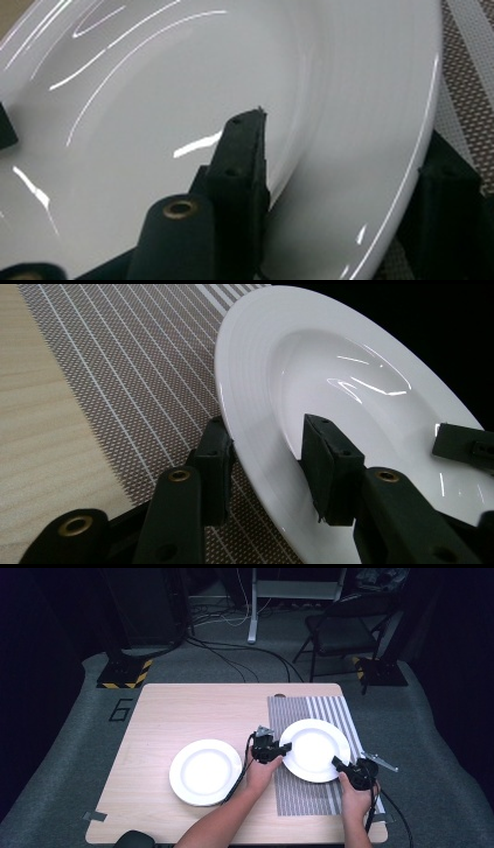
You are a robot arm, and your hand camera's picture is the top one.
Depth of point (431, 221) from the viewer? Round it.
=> I'd say 7 cm.
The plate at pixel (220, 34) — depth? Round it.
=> Looks like 18 cm.
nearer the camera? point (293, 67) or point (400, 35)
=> Closer: point (400, 35)
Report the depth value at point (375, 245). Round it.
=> Depth: 7 cm.
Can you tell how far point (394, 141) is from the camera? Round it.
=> Depth: 7 cm.
